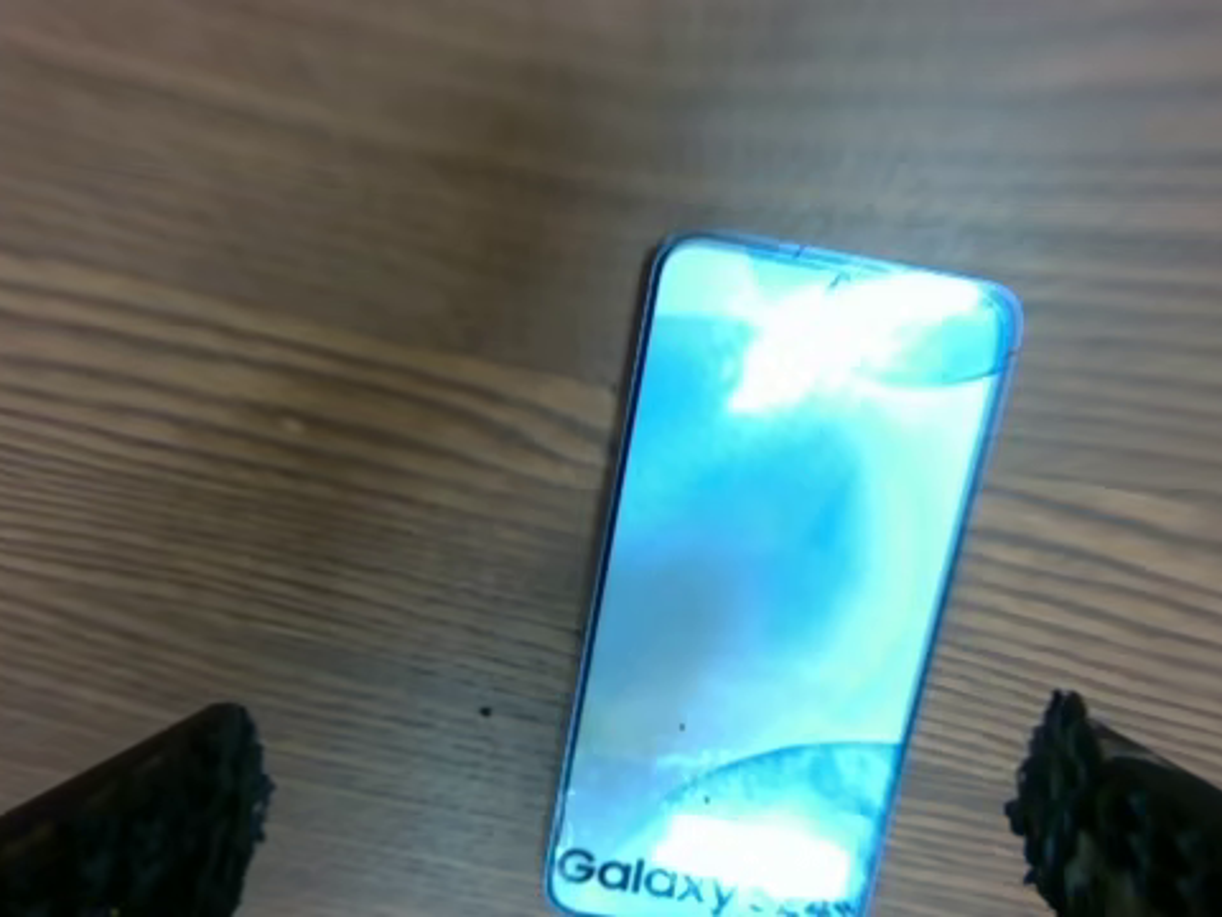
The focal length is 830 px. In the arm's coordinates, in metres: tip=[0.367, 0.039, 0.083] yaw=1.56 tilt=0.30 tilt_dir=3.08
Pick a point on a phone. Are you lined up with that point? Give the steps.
Phone: pixel (823, 357)
Where the gripper would land: (648, 557)
Error right in the picture ≈ 0.035 m
Error up in the picture ≈ 0.042 m
Picture right, in the arm's axes = (cos(yaw), sin(yaw)) = (cos(1.56), sin(1.56)) = (0.011, 1.000)
Picture up, in the arm's axes = (-sin(yaw), cos(yaw)) = (-1.000, 0.011)
Move = error right × picture right + error up × picture up = 0.035 × (0.011, 1.000) + 0.042 × (-1.000, 0.011) = (-0.042, 0.035) m
Goal = tip + move = (0.367, 0.039) + (-0.042, 0.035) = (0.325, 0.074) m
Length of the move = √((-0.042)² + 0.035²) = 0.055 m
Lined up (within 0.02 m)? 0.055 ≥ 0.02, so no
